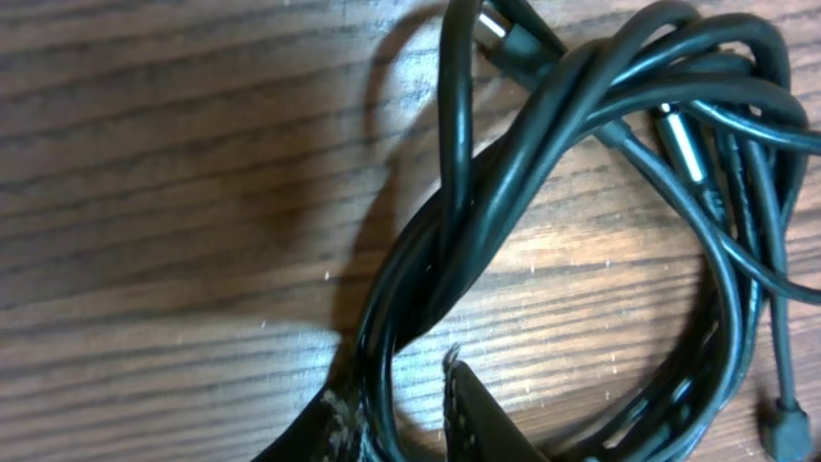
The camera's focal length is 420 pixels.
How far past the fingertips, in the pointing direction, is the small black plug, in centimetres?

around 3.8 centimeters

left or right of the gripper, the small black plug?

right

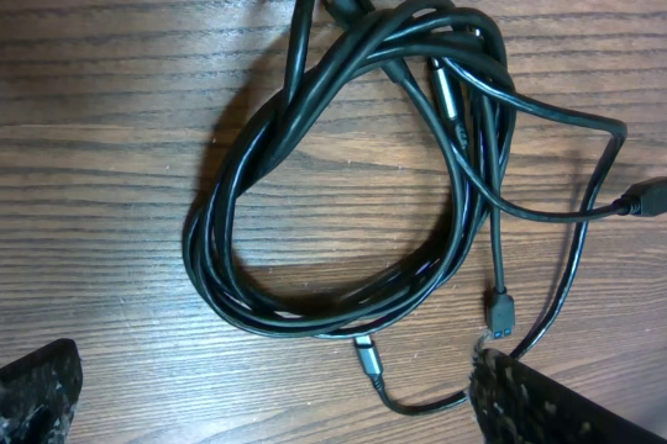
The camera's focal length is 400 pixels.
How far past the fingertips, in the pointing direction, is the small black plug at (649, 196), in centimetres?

around 9.9 centimeters

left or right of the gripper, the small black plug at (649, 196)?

right

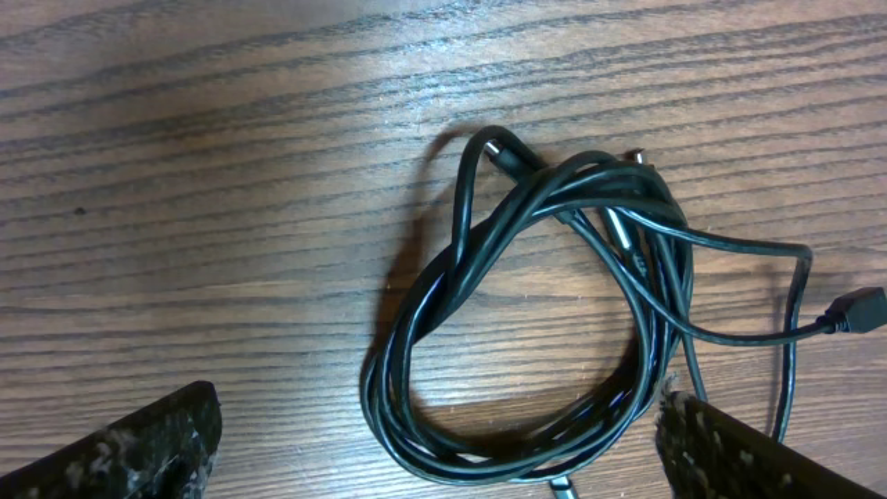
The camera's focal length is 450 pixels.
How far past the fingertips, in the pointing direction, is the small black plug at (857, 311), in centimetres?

around 8.9 centimeters

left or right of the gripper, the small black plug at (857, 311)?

right

